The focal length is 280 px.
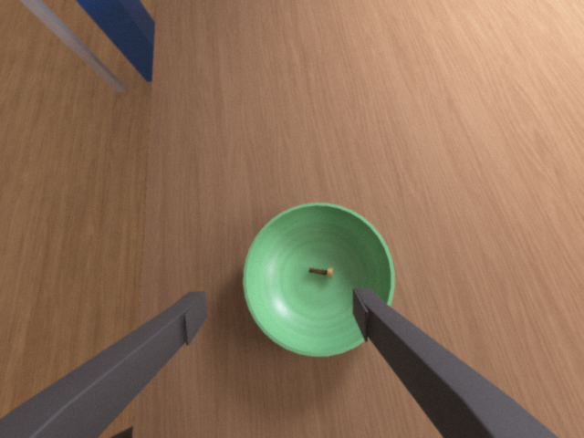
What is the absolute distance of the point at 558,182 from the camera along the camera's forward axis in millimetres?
283

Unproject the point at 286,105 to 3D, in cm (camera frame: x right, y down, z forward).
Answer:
(-0.8, -15.8, 38.8)

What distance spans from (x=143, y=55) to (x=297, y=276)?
147.6cm

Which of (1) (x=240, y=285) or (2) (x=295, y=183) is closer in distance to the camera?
(1) (x=240, y=285)

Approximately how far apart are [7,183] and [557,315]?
2052 millimetres

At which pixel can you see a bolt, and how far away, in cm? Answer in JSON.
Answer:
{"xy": [322, 272], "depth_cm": 29.0}

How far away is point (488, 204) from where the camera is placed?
0.952ft

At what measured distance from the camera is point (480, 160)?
30.7 centimetres

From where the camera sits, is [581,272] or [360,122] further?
[360,122]

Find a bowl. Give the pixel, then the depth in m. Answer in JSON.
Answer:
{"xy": [312, 297], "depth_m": 0.292}

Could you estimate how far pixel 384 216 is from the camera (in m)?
0.31

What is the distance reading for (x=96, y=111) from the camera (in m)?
1.45

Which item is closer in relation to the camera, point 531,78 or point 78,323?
point 531,78

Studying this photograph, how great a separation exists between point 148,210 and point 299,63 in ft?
0.98

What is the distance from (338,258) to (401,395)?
0.14 metres

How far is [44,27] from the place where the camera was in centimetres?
183.3

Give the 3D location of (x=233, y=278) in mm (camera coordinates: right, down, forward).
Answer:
(-68, 69, 321)

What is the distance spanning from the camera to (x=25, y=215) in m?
1.31

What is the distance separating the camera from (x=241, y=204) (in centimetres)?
35.0
